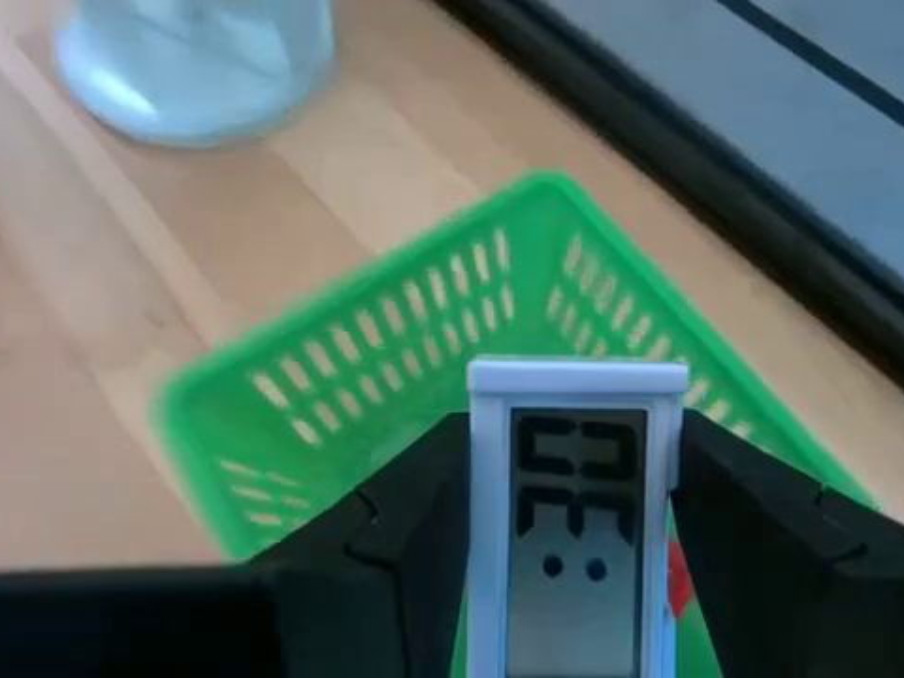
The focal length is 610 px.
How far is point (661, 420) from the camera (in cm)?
9.0
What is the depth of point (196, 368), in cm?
13.2
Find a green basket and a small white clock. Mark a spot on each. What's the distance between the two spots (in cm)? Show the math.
Green basket: at (528, 281), depth ≈ 18.0 cm
Small white clock: at (573, 417), depth ≈ 9.0 cm
Gap in the image plane ≈ 2.8 cm
Depth gap = 18.0 - 9.0 = 9.0 cm
Distance = sqrt(gap in the image plane^2 + depth gap^2) = sqrt(2.8^2 + 9.0^2) = 9.4 cm
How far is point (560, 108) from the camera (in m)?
0.24
